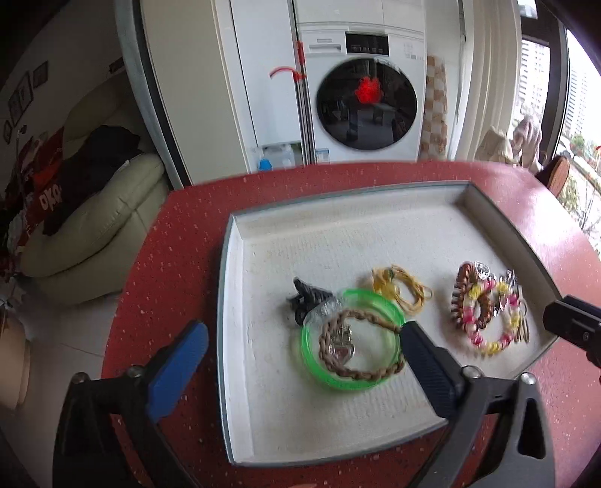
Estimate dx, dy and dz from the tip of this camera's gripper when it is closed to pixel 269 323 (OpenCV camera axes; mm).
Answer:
(-26, 18, 45)

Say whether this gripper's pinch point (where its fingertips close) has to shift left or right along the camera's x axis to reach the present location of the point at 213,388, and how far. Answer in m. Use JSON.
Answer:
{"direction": "left", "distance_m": 0.068}

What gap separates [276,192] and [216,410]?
264 millimetres

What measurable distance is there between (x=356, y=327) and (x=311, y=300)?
1.59 inches

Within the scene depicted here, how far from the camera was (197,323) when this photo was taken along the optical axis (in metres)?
0.10

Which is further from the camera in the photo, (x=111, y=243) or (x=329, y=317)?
(x=111, y=243)

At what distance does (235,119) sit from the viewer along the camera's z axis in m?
0.69

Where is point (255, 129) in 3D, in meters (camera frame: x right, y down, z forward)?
(-0.233, -0.628, 1.002)

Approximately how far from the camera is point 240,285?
0.661ft

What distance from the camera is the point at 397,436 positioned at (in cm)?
10.8

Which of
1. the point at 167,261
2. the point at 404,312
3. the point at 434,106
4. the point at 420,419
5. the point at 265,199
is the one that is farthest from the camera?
the point at 434,106

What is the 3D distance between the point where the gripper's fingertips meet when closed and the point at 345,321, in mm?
52

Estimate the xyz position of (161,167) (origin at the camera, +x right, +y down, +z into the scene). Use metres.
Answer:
(-0.591, -0.375, 0.785)

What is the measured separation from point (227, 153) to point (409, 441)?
92.5 cm

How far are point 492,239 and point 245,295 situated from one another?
0.905ft

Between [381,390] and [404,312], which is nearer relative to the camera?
[381,390]

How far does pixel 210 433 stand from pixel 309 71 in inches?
44.44

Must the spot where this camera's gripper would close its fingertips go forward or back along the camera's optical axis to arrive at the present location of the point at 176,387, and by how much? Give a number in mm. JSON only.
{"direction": "back", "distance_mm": 59}

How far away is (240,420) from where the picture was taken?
11.7 cm

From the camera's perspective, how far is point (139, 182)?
63.0cm

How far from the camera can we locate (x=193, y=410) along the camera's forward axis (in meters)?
0.13

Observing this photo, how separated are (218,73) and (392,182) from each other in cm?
68.7

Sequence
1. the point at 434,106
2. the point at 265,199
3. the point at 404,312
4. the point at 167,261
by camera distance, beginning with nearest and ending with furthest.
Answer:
1. the point at 404,312
2. the point at 167,261
3. the point at 265,199
4. the point at 434,106

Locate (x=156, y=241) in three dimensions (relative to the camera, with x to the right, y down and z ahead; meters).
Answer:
(-0.198, -0.021, 0.268)

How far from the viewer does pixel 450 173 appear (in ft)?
1.00

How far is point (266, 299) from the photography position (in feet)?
0.63
